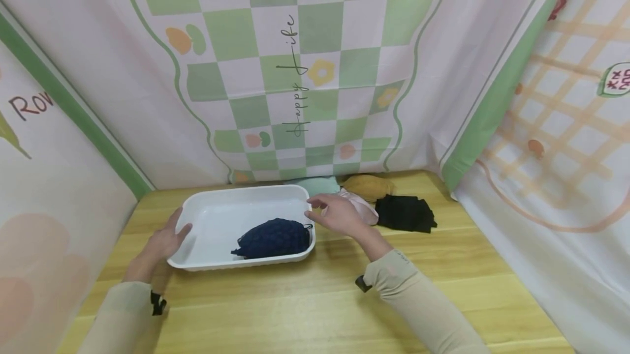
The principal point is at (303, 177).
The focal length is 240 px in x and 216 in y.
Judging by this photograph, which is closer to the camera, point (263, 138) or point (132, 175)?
point (263, 138)

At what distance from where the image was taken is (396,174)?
0.824m

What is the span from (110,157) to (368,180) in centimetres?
75.5

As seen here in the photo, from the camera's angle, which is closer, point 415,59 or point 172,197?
point 415,59

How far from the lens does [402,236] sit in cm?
63.7

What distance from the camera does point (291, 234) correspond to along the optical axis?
0.547 metres

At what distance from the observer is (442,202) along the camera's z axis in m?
0.719

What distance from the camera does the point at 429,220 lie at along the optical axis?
672 mm

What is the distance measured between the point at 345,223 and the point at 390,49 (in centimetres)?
41.3

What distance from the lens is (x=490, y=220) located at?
24.76 inches

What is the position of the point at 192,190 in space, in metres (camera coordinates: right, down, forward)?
(-0.398, 0.053, 0.845)

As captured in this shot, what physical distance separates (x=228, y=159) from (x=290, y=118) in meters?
0.246

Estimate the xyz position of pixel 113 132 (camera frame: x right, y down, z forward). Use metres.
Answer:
(-0.486, -0.128, 0.604)

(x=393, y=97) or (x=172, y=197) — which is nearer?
(x=393, y=97)

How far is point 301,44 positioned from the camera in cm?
46.8

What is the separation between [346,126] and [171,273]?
603 millimetres

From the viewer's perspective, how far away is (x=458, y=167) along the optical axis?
65.3cm

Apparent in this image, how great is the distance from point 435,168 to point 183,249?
0.821 metres

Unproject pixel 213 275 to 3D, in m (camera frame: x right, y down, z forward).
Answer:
(-0.223, 0.272, 0.581)

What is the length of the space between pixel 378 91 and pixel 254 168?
1.374 ft

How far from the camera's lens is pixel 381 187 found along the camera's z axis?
719 mm
